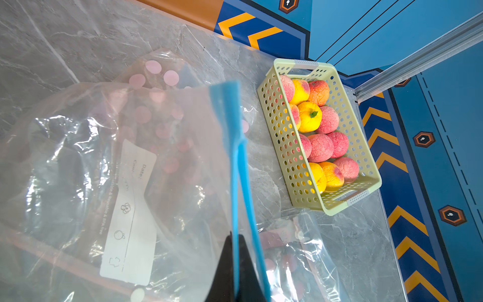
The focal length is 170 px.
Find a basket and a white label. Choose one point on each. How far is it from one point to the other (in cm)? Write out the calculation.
Basket: at (331, 202), depth ≈ 32.7 cm
White label: at (134, 271), depth ≈ 22.6 cm
Difference across the image ≈ 32.4 cm
Depth difference = 32.7 − 22.6 = 10.1 cm
Total distance = √(difference across the image² + depth difference²) = √(32.4² + 10.1²) = 33.9 cm
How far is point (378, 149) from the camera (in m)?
0.597
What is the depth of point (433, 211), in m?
0.468
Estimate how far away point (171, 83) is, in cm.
30.3
